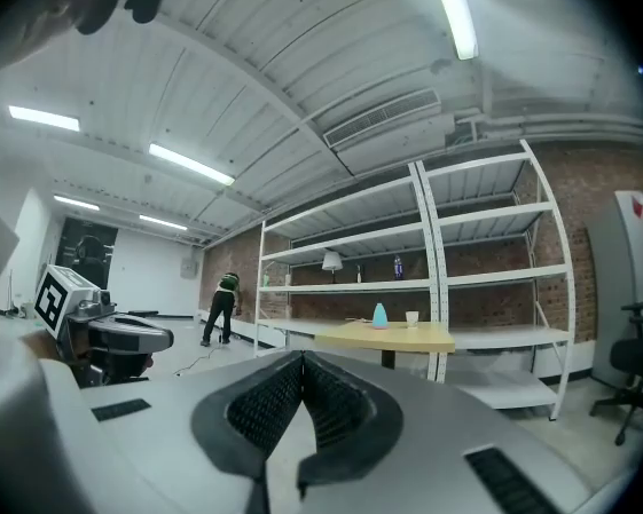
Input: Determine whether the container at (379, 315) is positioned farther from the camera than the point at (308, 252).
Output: No.
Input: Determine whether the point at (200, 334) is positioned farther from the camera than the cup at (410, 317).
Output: Yes.
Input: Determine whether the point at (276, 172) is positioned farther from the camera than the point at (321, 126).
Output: Yes.
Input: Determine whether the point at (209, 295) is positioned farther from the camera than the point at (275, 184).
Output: Yes.
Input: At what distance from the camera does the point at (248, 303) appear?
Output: Maybe 10.9 ft.
